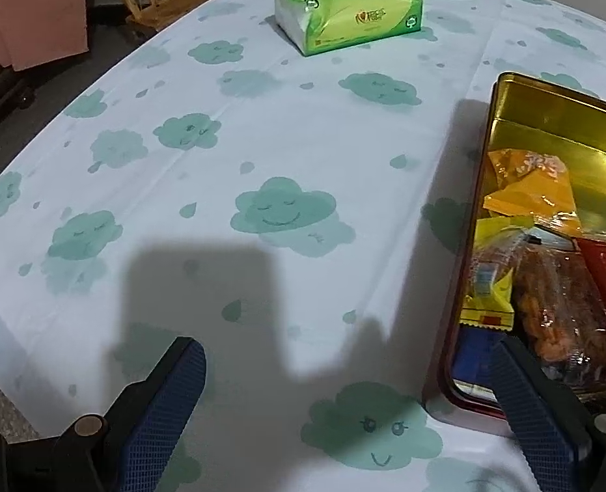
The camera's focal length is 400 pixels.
more distant of the point at [586, 214] / the point at [501, 230] ... point at [586, 214]
d(the point at [501, 230], the point at [565, 233]) (centimeters) ... 5
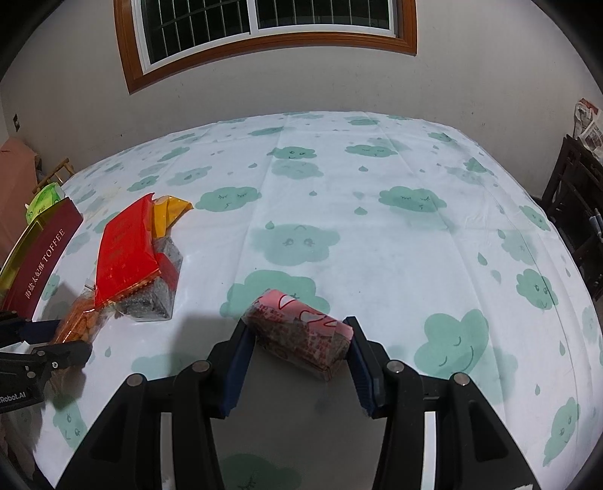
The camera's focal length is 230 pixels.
more distant of the point at [143, 335] / the point at [386, 242] ... point at [386, 242]
d(the point at [143, 335], the point at [190, 282]) (centimeters) ... 5
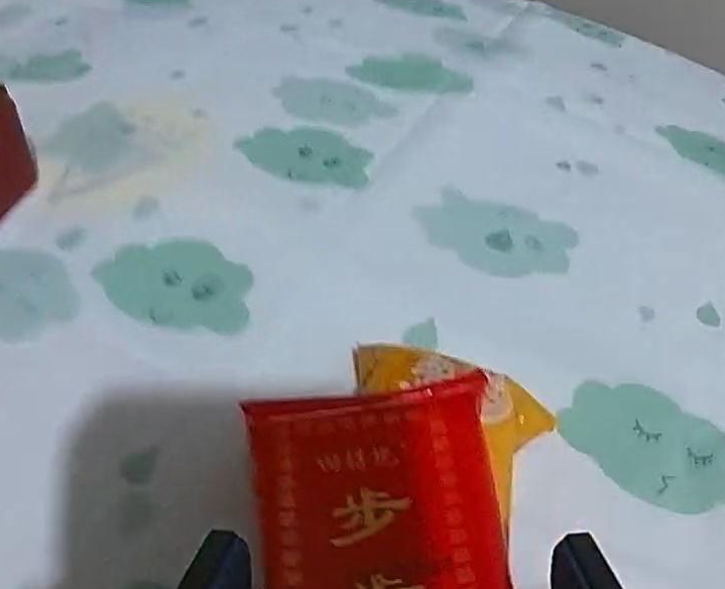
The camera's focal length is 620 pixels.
more distant of the point at [708, 87] / the point at [690, 486] ... point at [708, 87]
d(the point at [199, 140], the point at [52, 59]) (centimeters) ... 17
